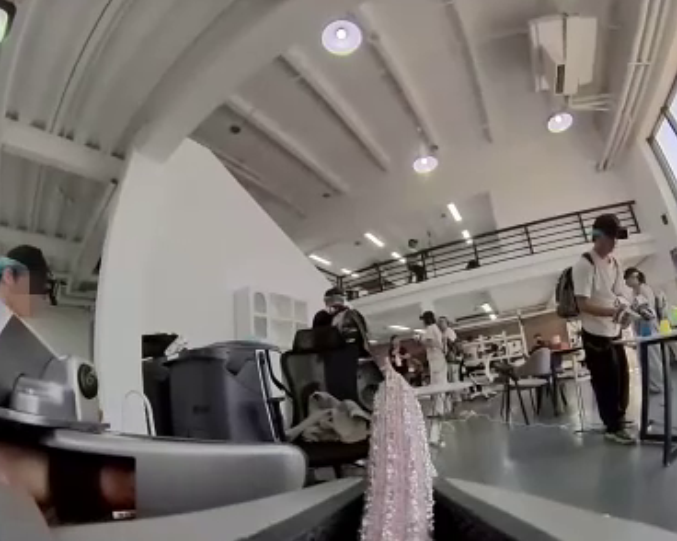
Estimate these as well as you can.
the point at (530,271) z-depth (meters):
4.82
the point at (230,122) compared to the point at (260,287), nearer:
point at (260,287)
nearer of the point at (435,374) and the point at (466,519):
point at (466,519)
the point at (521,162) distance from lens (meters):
5.38
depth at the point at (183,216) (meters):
2.86
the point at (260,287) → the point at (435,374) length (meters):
2.74
